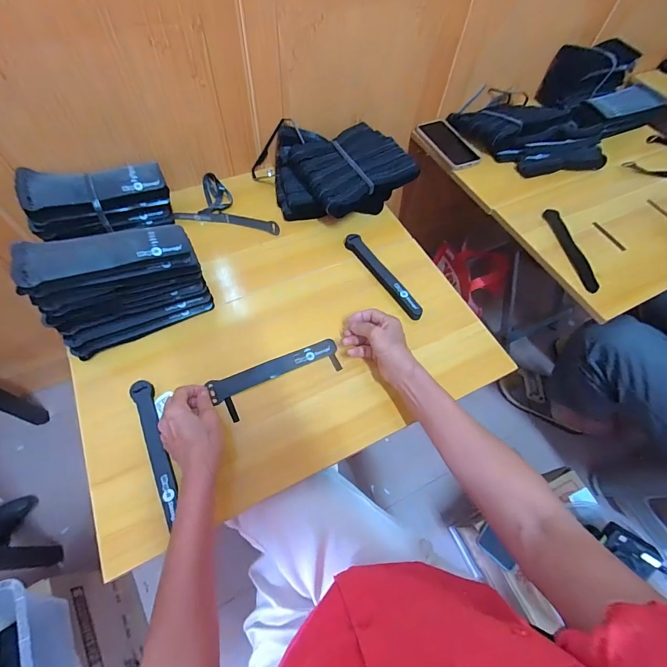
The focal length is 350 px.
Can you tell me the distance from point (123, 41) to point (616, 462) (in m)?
1.253

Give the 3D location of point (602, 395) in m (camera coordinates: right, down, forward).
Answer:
(0.516, 0.118, 0.677)

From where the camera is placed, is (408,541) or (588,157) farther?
(588,157)

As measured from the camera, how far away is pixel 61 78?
49.5cm

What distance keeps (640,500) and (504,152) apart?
2.820 ft

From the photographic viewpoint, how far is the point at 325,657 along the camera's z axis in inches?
12.16

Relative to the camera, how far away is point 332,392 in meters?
0.530

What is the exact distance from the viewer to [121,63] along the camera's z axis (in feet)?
1.671

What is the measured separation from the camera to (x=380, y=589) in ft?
1.221

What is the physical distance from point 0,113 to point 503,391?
1201mm

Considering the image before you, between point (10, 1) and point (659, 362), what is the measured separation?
3.466 ft

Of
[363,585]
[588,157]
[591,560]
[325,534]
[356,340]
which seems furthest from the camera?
[588,157]

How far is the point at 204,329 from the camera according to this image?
546 mm

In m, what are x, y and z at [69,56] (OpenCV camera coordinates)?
(-0.361, -0.378, 0.482)

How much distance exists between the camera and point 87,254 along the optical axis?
1.493 feet

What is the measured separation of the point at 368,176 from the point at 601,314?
1.541ft

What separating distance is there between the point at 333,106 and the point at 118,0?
0.381 m

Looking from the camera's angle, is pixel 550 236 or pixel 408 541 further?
pixel 550 236

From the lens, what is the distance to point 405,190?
1028mm

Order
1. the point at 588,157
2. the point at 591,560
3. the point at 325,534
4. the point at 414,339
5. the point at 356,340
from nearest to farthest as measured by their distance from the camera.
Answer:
the point at 591,560
the point at 325,534
the point at 356,340
the point at 414,339
the point at 588,157

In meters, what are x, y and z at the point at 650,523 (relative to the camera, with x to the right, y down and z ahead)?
(0.736, 0.440, 0.818)

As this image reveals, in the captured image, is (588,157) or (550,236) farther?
(588,157)

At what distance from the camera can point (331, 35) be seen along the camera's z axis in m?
0.612
